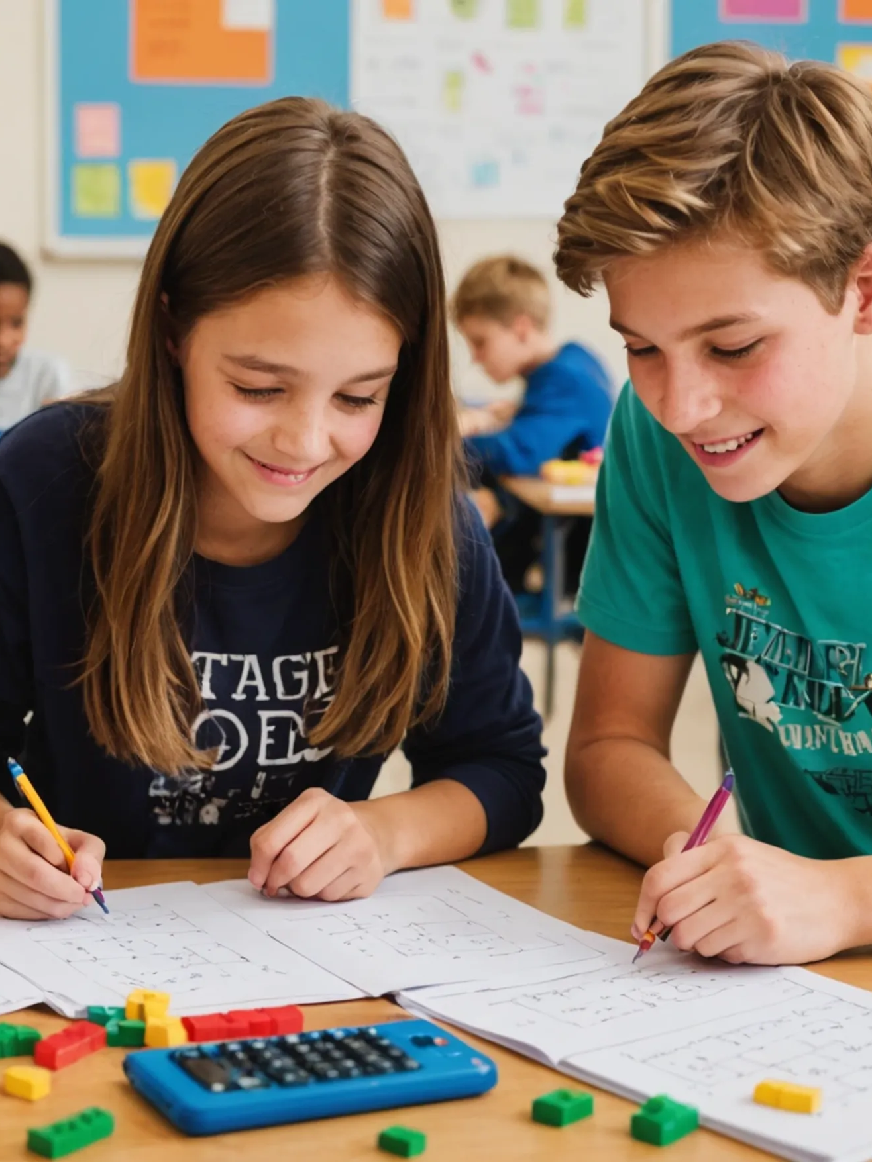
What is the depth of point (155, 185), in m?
5.543
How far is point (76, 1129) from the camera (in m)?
0.861
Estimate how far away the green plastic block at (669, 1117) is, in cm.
88.1
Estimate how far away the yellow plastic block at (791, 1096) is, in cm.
90.3
